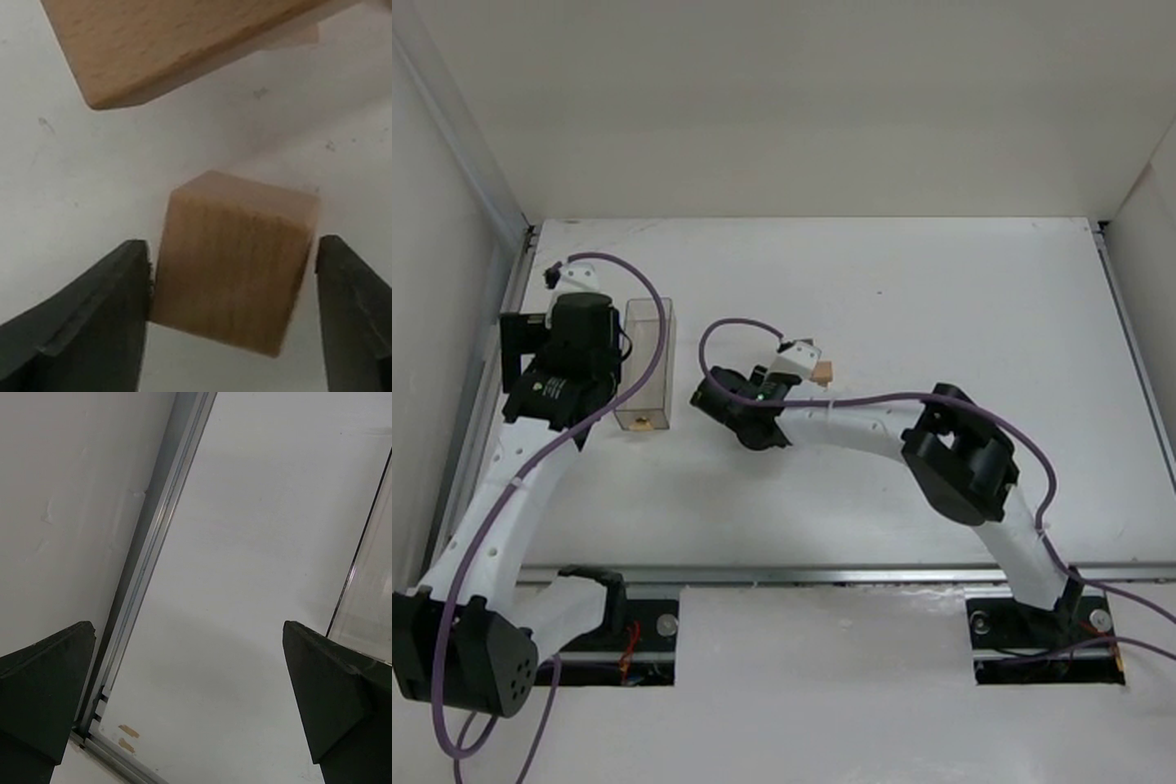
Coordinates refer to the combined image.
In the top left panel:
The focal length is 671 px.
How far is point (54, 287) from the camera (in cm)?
17.8
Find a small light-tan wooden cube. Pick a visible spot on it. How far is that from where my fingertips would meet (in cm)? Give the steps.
Where the fingertips would meet: pixel (233, 250), depth: about 14.9 cm
Small light-tan wooden cube: pixel (228, 276), depth: about 14.1 cm
Forward = object depth - fingertip depth = 14.1 - 14.9 = -0.8 cm
Right of the fingertips: about -0.1 cm
Down from the fingertips: about 0.4 cm
Straight-line distance = sqrt(forward^2 + right^2 + down^2) = sqrt((-0.8)^2 + (-0.1)^2 + 0.4^2) = 0.9 cm
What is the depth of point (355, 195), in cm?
15.8
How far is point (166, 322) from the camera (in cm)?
14.5
